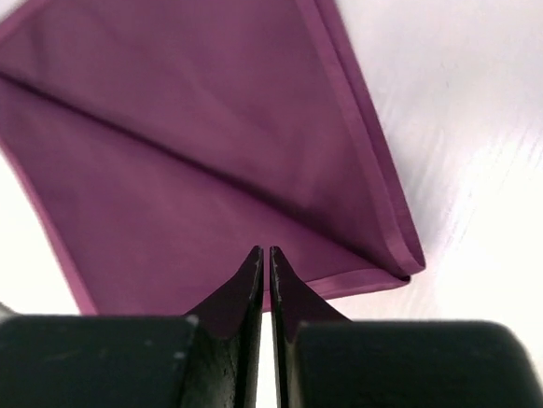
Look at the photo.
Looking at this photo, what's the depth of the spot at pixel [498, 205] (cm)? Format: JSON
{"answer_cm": 16.8}
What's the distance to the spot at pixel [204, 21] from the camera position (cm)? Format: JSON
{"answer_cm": 19.6}
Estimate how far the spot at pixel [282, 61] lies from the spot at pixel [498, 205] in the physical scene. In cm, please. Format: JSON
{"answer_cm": 12.5}
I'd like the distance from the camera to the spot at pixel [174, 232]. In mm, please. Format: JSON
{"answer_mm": 233}
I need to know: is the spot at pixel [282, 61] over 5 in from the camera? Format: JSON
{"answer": true}
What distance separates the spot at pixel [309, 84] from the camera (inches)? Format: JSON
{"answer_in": 7.2}
